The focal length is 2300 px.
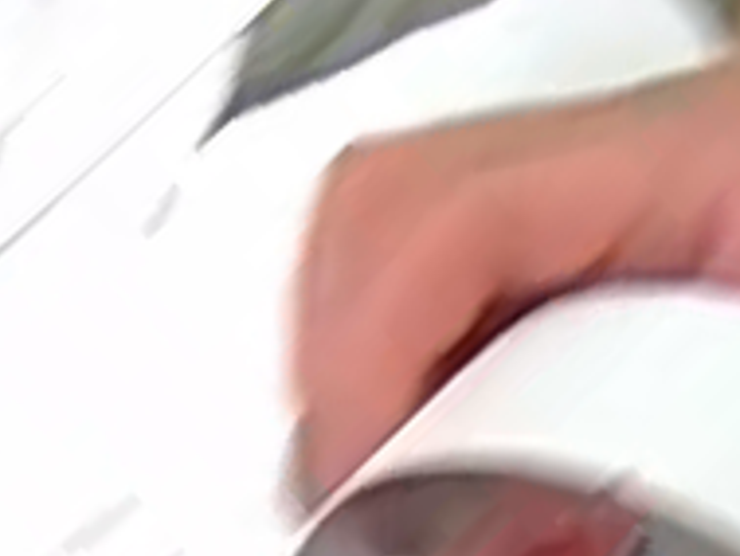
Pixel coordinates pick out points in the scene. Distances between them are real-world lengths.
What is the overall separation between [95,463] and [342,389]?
0.069m

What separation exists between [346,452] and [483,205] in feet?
0.120

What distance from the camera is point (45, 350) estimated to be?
36.0 cm

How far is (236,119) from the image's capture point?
37.3 centimetres

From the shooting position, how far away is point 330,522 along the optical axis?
11.24 inches

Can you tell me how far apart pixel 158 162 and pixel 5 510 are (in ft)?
0.204

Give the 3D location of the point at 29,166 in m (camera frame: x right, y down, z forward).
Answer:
(-0.055, -0.018, 0.375)

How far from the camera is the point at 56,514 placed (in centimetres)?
34.9

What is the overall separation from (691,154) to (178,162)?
0.336 feet

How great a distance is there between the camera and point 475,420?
275mm

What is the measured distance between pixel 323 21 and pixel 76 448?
8.3cm

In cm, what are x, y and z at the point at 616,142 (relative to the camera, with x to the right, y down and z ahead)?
(3.2, -1.8, 30.1)

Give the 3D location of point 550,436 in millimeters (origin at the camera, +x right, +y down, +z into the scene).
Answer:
(21, 19, 270)

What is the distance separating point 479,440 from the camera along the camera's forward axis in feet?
0.894

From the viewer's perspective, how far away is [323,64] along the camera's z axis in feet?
1.240

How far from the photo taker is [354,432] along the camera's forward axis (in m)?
0.292

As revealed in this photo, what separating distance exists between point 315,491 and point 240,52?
10.8 centimetres

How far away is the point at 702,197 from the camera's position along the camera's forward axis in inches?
11.67

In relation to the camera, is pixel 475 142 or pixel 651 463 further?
pixel 475 142
